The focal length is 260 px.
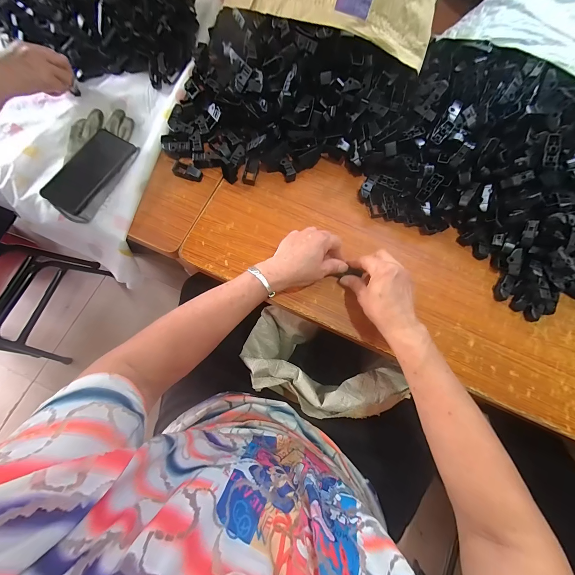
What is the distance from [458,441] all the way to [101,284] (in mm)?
1154

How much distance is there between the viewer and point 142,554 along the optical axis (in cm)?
17.0

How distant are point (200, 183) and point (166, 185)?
60 mm

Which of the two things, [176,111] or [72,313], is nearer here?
[176,111]

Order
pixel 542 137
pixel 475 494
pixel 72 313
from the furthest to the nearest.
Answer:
pixel 72 313
pixel 542 137
pixel 475 494

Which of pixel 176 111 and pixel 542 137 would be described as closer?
pixel 542 137

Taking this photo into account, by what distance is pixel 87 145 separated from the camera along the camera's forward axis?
0.46 metres

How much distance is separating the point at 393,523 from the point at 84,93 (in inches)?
38.11

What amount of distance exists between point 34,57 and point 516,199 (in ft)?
2.64

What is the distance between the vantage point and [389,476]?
456 mm

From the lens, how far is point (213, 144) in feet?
1.59

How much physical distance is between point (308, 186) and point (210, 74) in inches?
10.69

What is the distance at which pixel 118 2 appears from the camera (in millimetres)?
486

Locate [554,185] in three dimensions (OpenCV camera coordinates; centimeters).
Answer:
(40.3, -15.4, 39.3)

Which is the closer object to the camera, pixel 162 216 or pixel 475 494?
pixel 475 494

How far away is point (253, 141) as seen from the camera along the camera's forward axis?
1.524 ft

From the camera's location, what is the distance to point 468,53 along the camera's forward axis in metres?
0.43

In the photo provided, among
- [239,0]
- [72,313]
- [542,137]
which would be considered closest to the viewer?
[542,137]

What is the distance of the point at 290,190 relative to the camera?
18.77 inches

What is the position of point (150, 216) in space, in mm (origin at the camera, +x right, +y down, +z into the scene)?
(-235, -122, 448)

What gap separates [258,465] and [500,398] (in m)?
0.37

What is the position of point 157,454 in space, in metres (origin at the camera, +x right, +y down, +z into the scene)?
(-0.124, 0.160, 0.249)

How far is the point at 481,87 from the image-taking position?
41.9 centimetres
